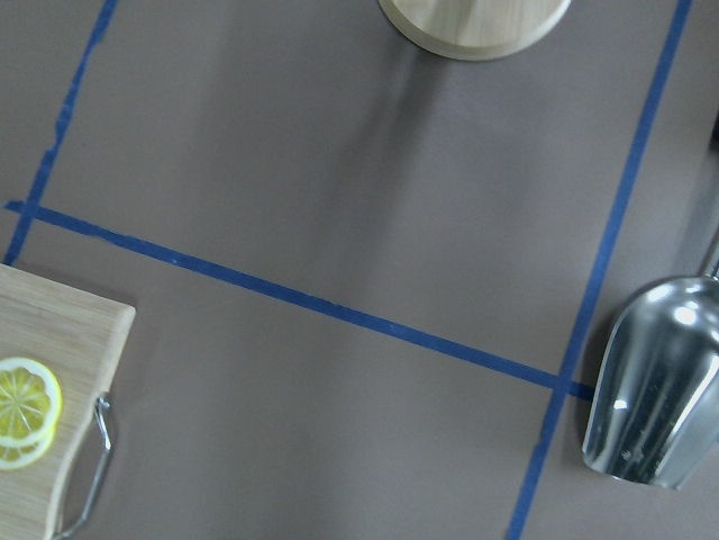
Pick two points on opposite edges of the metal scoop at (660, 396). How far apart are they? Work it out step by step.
Real size ≈ 13.9 cm
Endpoints: (641, 483), (688, 277)
Size in pixels = sqrt((688 - 641)^2 + (483 - 277)^2) = 211 px
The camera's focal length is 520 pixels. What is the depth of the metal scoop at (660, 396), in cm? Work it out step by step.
Distance = focal length * real size / size in pixels = 520 * 13.9 / 211 = 34.3 cm
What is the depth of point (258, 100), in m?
0.379
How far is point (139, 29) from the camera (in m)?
0.384
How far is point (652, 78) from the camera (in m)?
0.376
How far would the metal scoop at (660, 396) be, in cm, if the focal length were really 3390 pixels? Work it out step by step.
Distance = focal length * real size / size in pixels = 3390 * 13.9 / 211 = 223.3 cm
